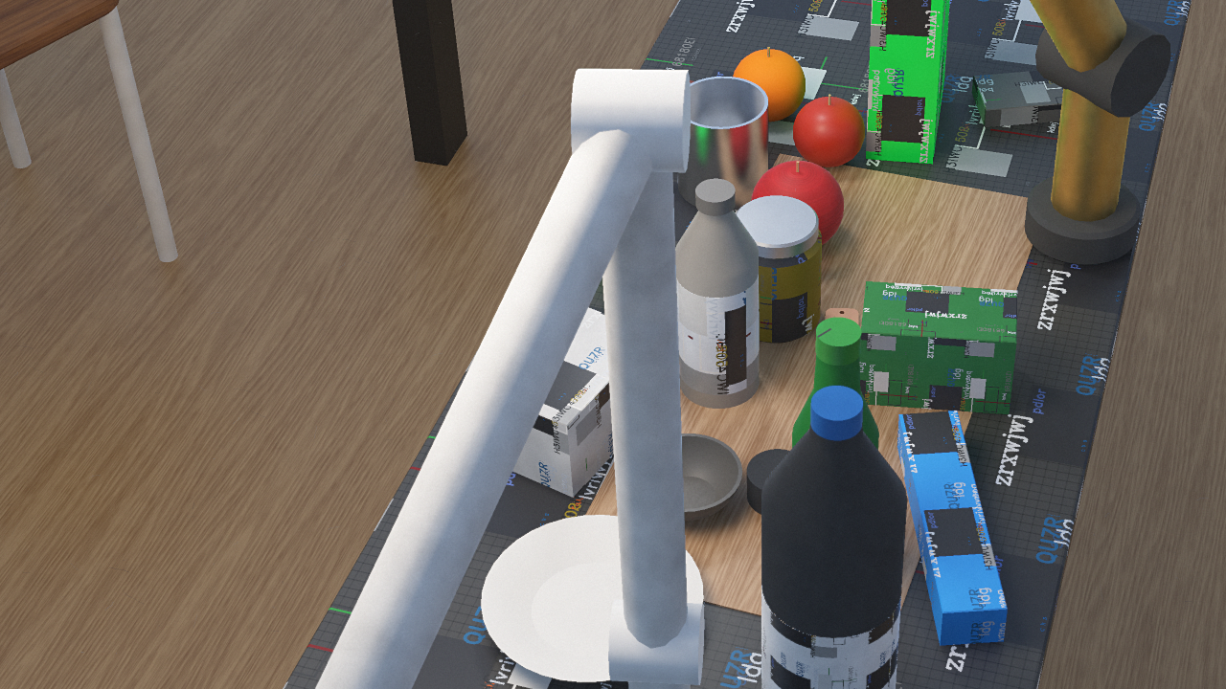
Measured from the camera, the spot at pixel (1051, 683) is 2.30 m away.
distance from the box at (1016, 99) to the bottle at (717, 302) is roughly 0.50 m
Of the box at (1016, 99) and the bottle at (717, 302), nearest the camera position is the bottle.
